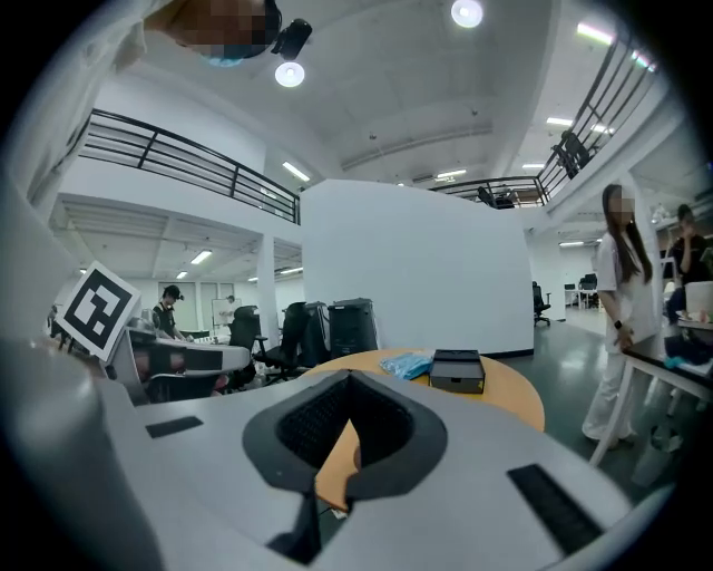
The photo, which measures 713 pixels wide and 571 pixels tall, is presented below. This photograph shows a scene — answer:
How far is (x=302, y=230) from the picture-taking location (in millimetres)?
3115

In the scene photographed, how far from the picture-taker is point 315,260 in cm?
294.3

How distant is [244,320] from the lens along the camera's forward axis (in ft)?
5.215

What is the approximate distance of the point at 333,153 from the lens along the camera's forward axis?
160.85 inches

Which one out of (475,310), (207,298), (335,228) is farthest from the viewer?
(207,298)

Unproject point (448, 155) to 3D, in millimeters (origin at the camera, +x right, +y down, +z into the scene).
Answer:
(2841, -4026, 4052)

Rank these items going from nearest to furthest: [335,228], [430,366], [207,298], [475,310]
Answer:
[430,366] → [475,310] → [335,228] → [207,298]

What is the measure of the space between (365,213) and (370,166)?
10.927 ft

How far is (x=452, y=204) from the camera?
2.119 m

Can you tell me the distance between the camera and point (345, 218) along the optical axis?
2.723 metres

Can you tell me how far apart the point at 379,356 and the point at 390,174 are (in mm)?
5895

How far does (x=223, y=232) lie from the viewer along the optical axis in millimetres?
2464

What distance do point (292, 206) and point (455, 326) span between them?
3.662 metres

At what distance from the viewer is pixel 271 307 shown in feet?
8.228

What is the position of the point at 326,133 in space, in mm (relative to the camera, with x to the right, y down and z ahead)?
(-749, -3900, 3402)

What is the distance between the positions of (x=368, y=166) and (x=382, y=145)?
841mm

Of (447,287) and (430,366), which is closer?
(430,366)

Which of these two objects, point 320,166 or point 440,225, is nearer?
point 440,225

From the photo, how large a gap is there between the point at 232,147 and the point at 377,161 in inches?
155.18

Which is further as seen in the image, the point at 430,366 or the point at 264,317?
the point at 264,317

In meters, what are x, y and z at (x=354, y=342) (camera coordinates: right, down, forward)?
(-0.020, 0.736, 2.110)

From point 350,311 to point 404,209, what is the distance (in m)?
1.712

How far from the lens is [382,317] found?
2463mm
